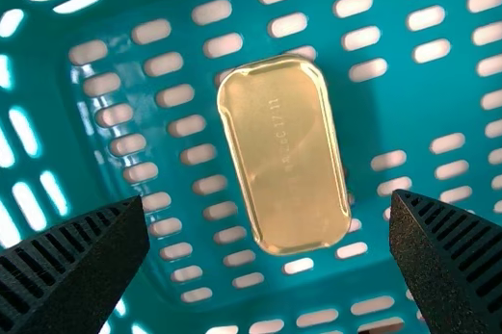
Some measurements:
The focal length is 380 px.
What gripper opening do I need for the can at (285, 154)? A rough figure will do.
~5 centimeters
